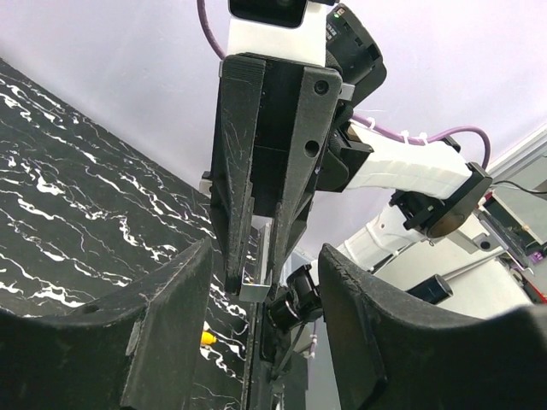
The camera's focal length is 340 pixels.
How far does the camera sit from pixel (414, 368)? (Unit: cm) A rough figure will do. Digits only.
5
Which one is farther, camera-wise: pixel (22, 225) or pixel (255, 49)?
pixel (22, 225)
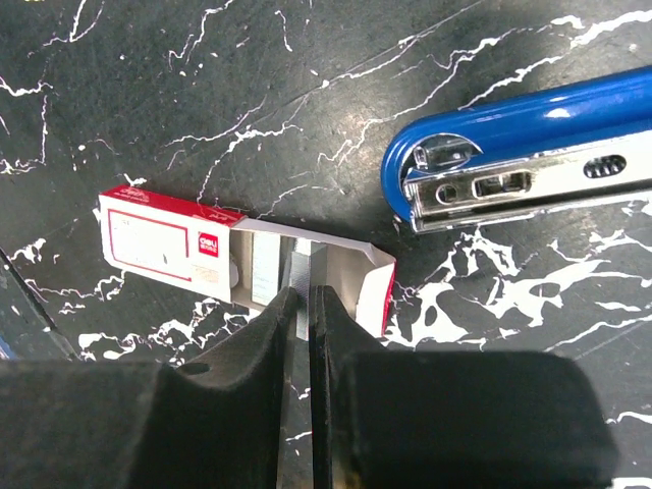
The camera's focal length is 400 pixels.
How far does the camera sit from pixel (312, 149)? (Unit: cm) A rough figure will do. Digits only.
15
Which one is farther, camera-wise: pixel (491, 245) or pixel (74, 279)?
pixel (74, 279)
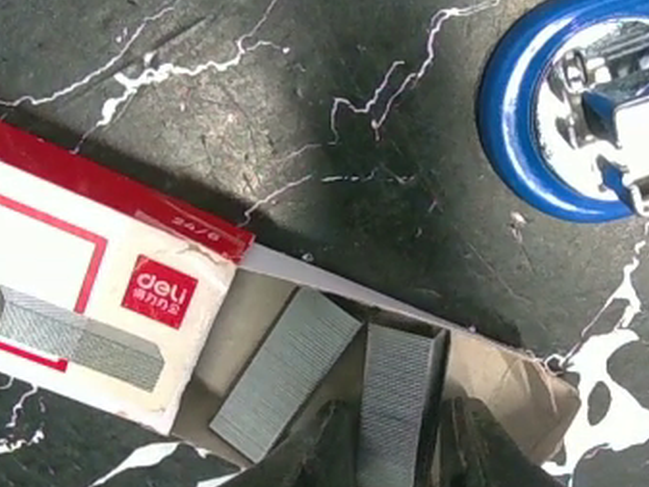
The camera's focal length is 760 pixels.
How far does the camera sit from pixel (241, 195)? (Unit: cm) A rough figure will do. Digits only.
14
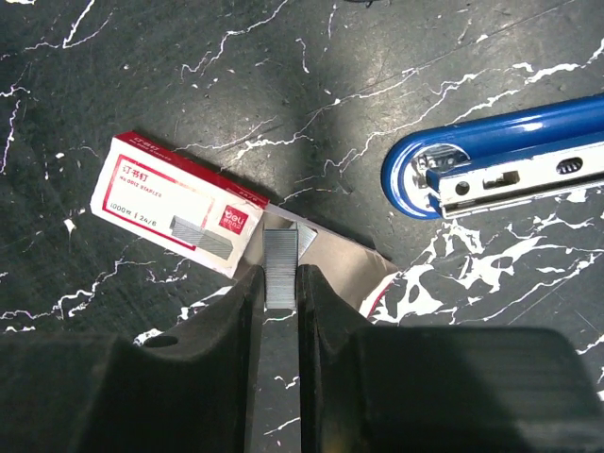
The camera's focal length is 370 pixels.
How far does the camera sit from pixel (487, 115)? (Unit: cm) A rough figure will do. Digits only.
15
